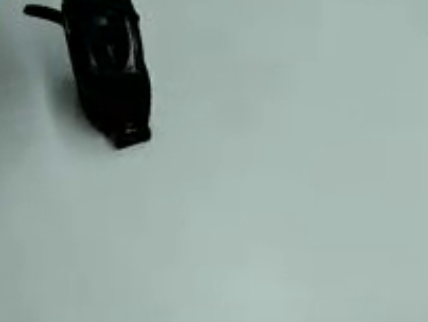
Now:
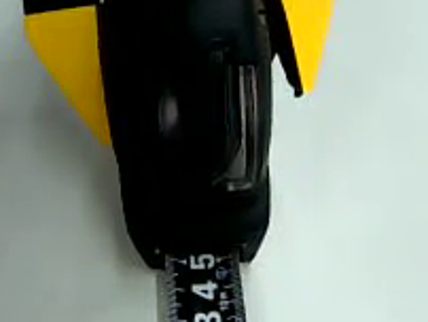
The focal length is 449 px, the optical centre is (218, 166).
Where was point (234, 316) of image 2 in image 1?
[147, 129]
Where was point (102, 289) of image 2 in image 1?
[78, 149]
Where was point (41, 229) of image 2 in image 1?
[36, 137]
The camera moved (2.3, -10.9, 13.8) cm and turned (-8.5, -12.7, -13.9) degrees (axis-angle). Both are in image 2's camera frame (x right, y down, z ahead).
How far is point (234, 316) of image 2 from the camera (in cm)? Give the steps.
In image 1: (147, 129)
Lens distortion: too large to triangulate
Depth ≈ 12.8 cm
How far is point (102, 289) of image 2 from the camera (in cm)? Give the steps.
In image 1: (78, 149)
Lens distortion: too large to triangulate
Depth ≈ 14.9 cm
